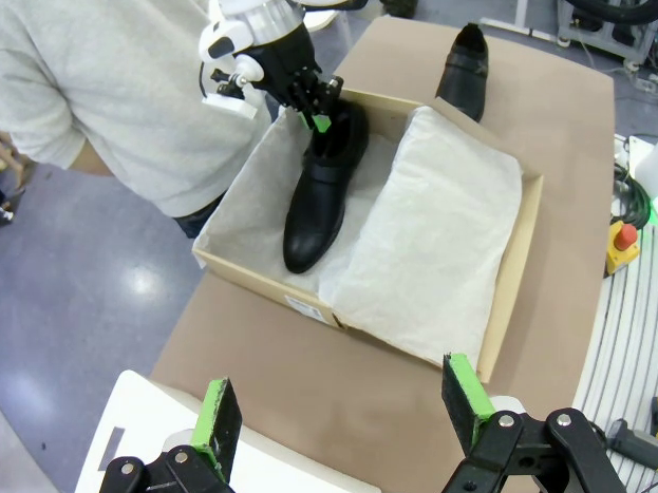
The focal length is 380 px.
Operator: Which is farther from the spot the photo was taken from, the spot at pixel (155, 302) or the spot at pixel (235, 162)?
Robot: the spot at pixel (155, 302)
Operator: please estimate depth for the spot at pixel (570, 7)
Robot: 162cm
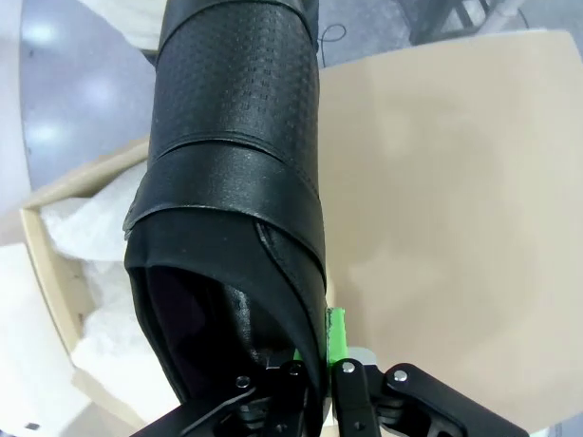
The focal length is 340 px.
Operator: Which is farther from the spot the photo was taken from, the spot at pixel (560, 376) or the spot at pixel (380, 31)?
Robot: the spot at pixel (380, 31)
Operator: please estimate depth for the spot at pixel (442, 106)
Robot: 35cm
